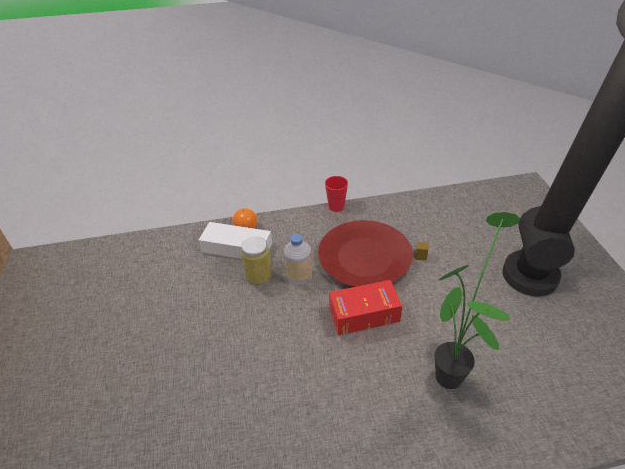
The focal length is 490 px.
Prompt: distance camera the bottle at (298,261)
(in m) Roughly is fine.
Response: 1.3

Prompt: I'm wondering how far the bottle at (298,261) is from the cup at (336,195). (in m) Roughly is fine.
Response: 0.3

Prompt: Along the viewing direction, how far away is the cup at (336,195) (m)? Roughly is fine.
Response: 1.5

Prompt: Estimate the camera's range to the box at (228,239). (in m) Roughly is fine.
Response: 1.4

